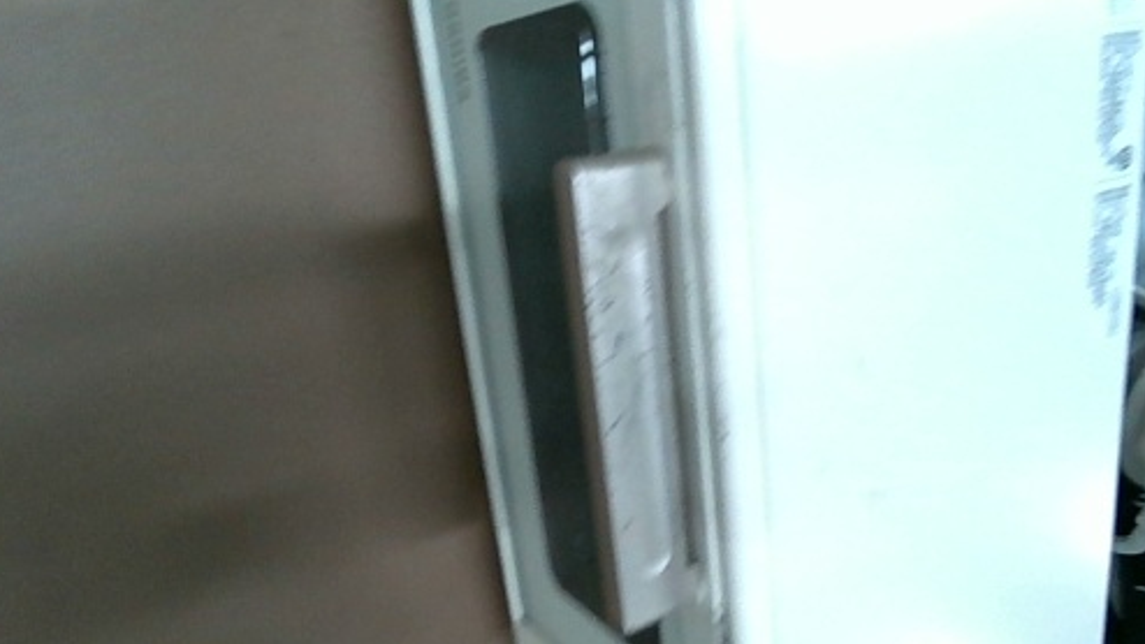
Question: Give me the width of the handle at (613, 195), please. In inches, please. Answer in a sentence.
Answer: I'd estimate 1.0 in.

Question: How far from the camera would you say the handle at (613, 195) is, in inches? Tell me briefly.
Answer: 8.9 in from the camera.

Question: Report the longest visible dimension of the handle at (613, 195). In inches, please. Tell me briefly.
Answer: Roughly 5.3 in at its longest.

